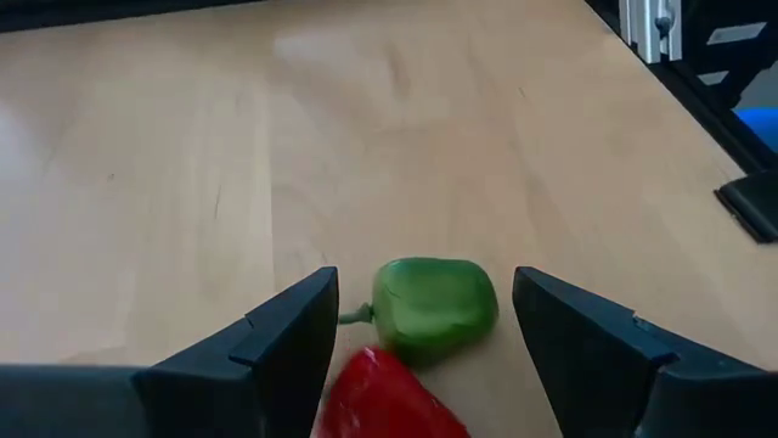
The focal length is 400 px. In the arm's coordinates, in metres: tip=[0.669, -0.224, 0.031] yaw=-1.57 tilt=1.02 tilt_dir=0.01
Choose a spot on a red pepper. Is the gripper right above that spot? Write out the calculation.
Red pepper: pixel (379, 406)
Going straight down, the gripper lands at: (428, 291)
Error right in the picture: about -0.013 m
Error up in the picture: about -0.029 m
Picture right, in the arm's axes = (cos(yaw), sin(yaw)) = (cos(-1.57), sin(-1.57)) = (0.001, -1.000)
Picture up, in the arm's axes = (-sin(yaw), cos(yaw)) = (1.000, 0.001)
Move = error right * picture right + error up * picture up = -0.013 * (0.001, -1.000) + (-0.029) * (1.000, 0.001) = (-0.029, 0.013) m
Target = tip + move = (0.669, -0.224) + (-0.029, 0.013) = (0.640, -0.211) m
Distance to move = sqrt((-0.029)^2 + 0.013^2) = 0.032 m
Lined up (within 0.02 m)? 0.032 >= 0.02, so no
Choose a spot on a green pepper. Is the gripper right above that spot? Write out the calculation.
Green pepper: pixel (430, 312)
Going straight down, the gripper lands at: (428, 291)
Error right in the picture: about 0.000 m
Error up in the picture: about -0.009 m
Picture right, in the arm's axes = (cos(yaw), sin(yaw)) = (cos(-1.57), sin(-1.57)) = (0.001, -1.000)
Picture up, in the arm's axes = (-sin(yaw), cos(yaw)) = (1.000, 0.001)
Move = error right * picture right + error up * picture up = 0.000 * (0.001, -1.000) + (-0.009) * (1.000, 0.001) = (-0.009, 0.000) m
Target = tip + move = (0.669, -0.224) + (-0.009, 0.000) = (0.660, -0.224) m
Distance to move = sqrt((-0.009)^2 + 0.000^2) = 0.009 m
Lined up (within 0.02 m)? 0.009 < 0.02, so yes
